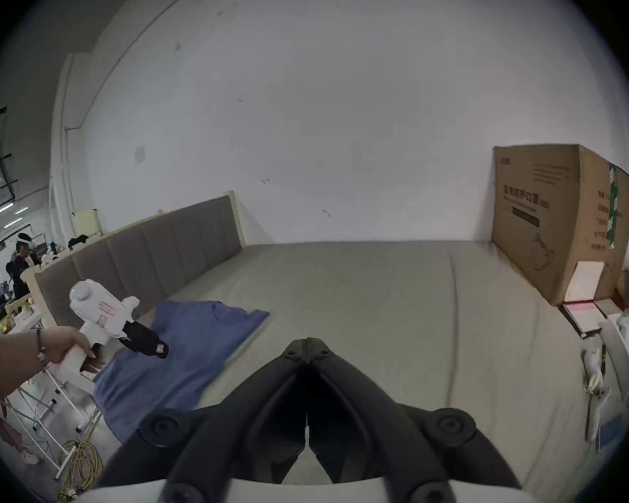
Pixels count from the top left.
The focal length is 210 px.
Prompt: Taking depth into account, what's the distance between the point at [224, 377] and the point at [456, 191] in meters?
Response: 1.173 m

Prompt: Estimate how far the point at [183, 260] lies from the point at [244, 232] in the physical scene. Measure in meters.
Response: 0.518 m

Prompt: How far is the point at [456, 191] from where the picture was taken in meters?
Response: 0.850 m

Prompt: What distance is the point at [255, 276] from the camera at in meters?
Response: 0.854 m

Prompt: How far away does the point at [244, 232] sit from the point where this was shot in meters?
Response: 1.323 m

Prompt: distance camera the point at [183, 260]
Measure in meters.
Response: 0.860 m

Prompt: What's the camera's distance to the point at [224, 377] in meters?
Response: 0.373 m

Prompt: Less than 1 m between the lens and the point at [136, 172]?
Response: no

